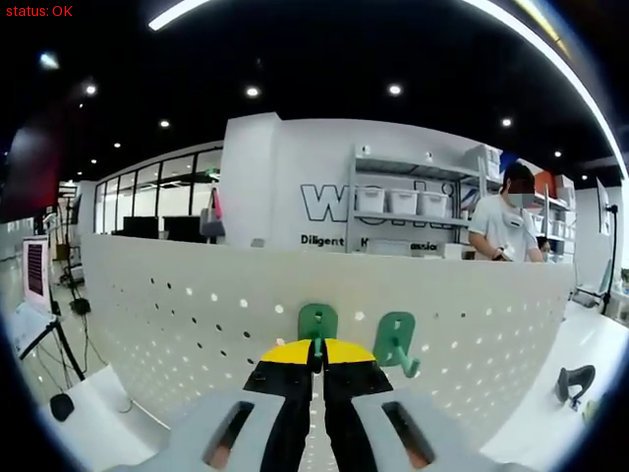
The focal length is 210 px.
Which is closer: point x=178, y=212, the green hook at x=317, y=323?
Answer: The green hook at x=317, y=323.
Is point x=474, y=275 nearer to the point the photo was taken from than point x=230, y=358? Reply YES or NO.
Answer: YES.
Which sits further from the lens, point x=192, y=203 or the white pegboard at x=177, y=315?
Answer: Point x=192, y=203.
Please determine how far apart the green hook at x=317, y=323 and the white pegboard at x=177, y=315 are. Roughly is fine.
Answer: 5 inches.
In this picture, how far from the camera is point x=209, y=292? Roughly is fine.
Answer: 5 inches.
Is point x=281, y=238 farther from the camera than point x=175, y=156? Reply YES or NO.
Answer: NO.
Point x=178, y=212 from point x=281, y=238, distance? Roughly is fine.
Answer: 93 inches.
